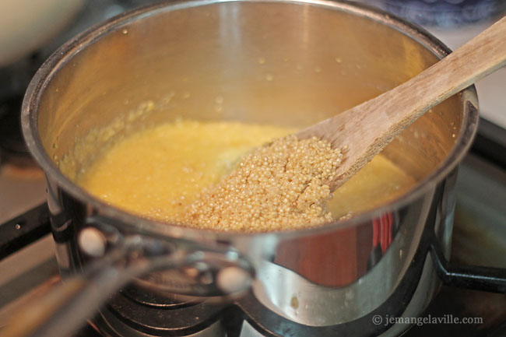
Prompt: the creamy polenta mixture or the cooked grain pile nearer to camera
Response: the cooked grain pile

Prompt: Next, the distance between the creamy polenta mixture seen at column 208, row 167 and the cooked grain pile seen at column 271, row 190.
Response: 0.076 m

